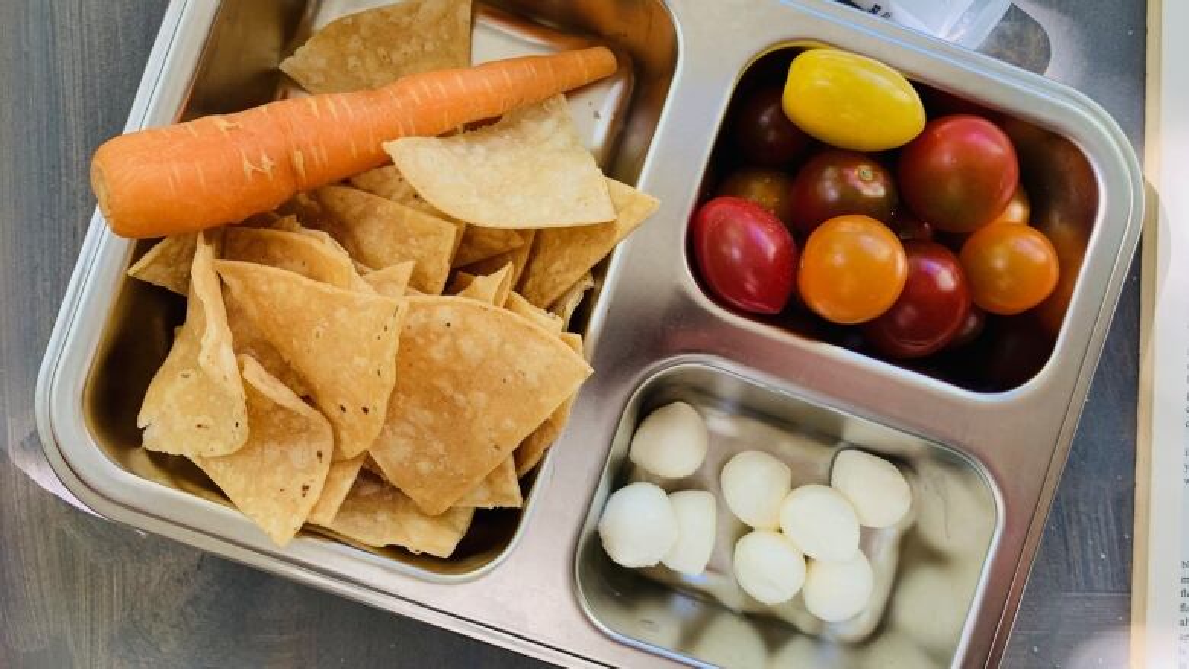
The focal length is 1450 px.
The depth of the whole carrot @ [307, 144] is 37.7 centimeters.
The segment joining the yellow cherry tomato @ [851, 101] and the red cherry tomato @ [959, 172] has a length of 3.5 centimeters.
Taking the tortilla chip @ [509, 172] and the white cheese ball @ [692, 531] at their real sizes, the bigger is the tortilla chip.
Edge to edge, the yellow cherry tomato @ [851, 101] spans 2.4 centimeters.
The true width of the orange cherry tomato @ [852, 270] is 2.8 centimeters.
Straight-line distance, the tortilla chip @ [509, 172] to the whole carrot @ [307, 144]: 5.3 centimeters.
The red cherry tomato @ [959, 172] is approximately 3.0 centimeters in width.
